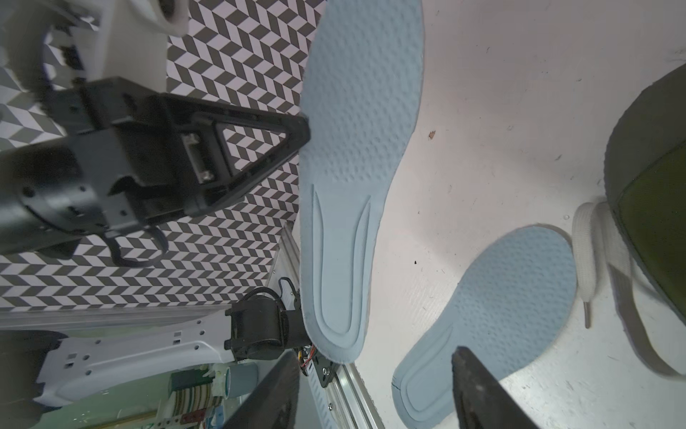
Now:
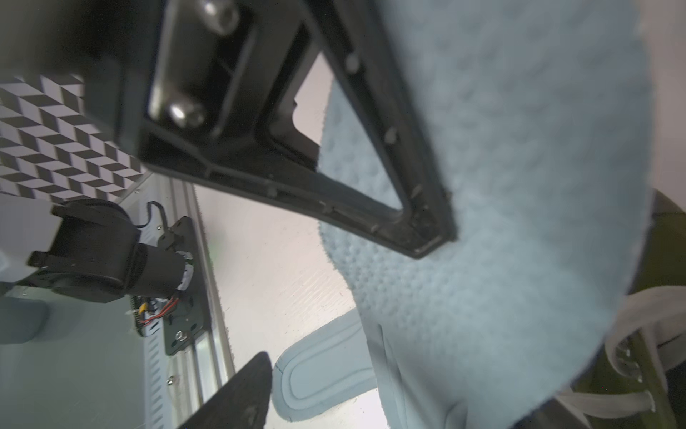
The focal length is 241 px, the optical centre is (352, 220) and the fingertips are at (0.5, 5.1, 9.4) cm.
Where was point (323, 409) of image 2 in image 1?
[440, 419]
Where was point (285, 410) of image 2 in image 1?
[411, 423]
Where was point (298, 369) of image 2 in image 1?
[411, 384]
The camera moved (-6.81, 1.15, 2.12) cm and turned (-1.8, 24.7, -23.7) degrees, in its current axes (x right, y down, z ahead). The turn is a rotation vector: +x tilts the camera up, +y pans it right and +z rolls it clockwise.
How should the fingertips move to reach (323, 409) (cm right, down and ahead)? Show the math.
Match in image 1: (440, 419)
Lens distortion: small, but non-square pixels can throw off triangulation
Depth ≈ 22.5 cm
Right of the camera ≈ -2.8 cm
Down from the camera ≈ 16.5 cm
Offset = (right, down, depth) − fingertips = (-2.8, 16.5, 22.5) − (0.5, 5.1, 9.4) = (-3.3, 11.4, 13.1) cm
Between the fingers? no
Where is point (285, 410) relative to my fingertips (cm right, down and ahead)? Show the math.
Match in image 1: (411, 423)
Lens distortion: small, but non-square pixels can throw off triangulation
Depth ≈ 23.7 cm
Right of the camera ≈ -6.7 cm
Down from the camera ≈ 17.5 cm
Offset = (right, down, depth) − fingertips = (-6.7, 17.5, 23.7) − (0.5, 5.1, 9.4) = (-7.2, 12.4, 14.3) cm
Between the fingers? no
